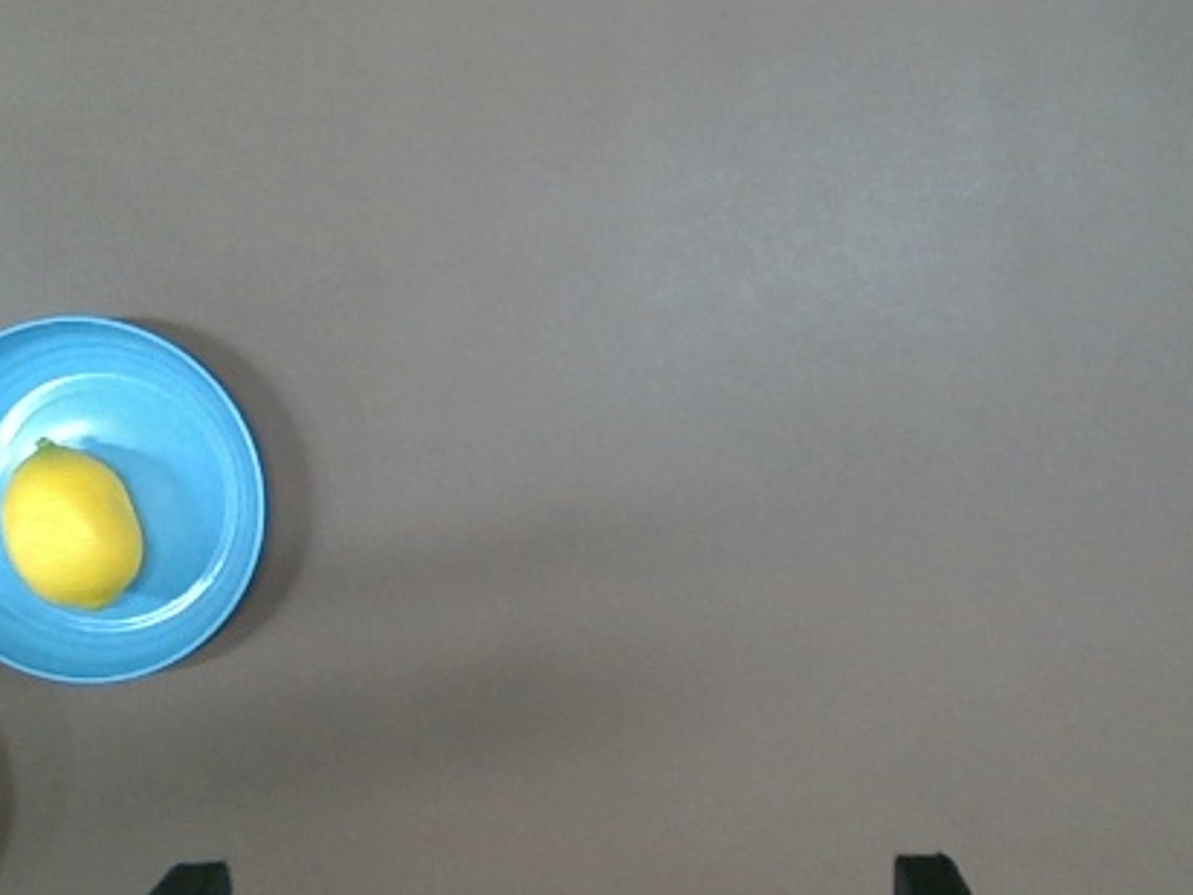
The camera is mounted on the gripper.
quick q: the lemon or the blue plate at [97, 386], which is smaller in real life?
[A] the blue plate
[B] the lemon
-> B
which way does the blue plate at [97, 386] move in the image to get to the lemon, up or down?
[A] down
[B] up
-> A
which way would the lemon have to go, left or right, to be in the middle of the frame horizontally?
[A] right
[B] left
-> A
